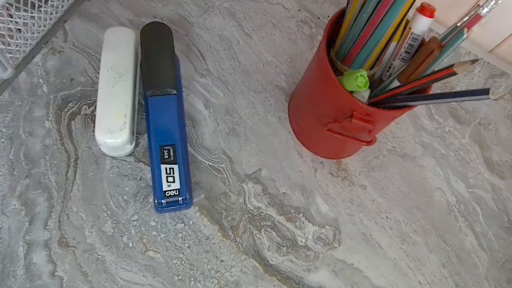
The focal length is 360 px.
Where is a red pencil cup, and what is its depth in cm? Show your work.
Pixel: (337, 125)
Edge pixels: (311, 60), (369, 146)
Span in the image = √((369 − 311)² + (146 − 60)²) = 104 px
True span ≈ 8.4 cm
Distance from the camera = focal length × true span / span in the image = 360 × 8.4 / 104 = 29.1 cm
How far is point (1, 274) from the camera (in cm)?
27.2
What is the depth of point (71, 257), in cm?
28.7
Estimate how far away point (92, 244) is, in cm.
29.4
